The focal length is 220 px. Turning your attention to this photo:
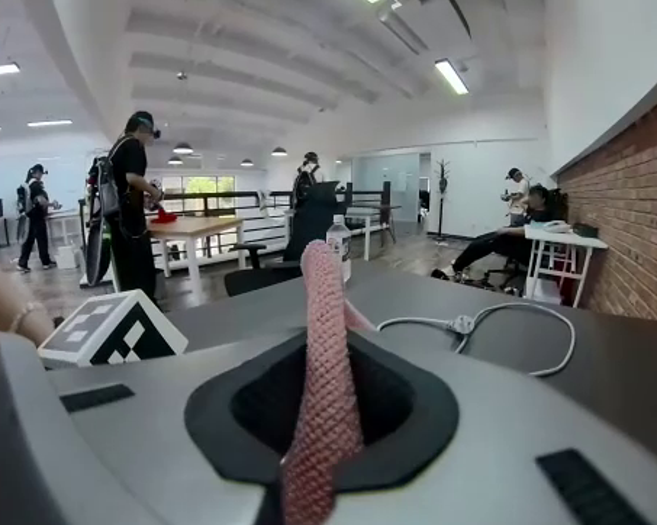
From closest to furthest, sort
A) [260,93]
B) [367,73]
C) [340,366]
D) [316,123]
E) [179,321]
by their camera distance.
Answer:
[340,366] < [179,321] < [367,73] < [260,93] < [316,123]

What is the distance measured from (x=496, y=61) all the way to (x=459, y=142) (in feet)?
6.411

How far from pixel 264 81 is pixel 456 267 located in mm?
5087

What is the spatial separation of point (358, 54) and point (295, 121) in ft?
10.098

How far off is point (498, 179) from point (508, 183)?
0.227 meters

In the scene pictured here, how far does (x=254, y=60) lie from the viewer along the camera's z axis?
279.1 centimetres

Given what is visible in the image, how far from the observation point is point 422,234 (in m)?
5.224

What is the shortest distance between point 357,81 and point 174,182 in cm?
505.2

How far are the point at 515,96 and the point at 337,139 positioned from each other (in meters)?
4.427

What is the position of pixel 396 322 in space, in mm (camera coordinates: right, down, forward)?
(147, 134, 468)

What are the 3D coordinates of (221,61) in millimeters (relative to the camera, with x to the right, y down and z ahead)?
(-2034, -3569, 2675)

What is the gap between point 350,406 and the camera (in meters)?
0.078

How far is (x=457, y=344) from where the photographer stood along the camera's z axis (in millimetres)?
380

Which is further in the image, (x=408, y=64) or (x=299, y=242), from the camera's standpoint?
(x=408, y=64)

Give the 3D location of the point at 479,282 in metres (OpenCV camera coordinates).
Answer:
(1.668, 0.276, 2.174)

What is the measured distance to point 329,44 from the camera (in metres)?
2.310

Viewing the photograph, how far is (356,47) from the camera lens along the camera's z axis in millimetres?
2441

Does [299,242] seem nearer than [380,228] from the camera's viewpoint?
Yes

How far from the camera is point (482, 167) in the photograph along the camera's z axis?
368.7cm

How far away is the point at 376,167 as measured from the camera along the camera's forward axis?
5319mm

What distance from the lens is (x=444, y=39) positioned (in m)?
1.539

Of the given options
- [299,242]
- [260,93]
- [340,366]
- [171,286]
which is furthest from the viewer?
[260,93]

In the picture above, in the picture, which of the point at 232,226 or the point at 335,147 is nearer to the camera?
the point at 232,226
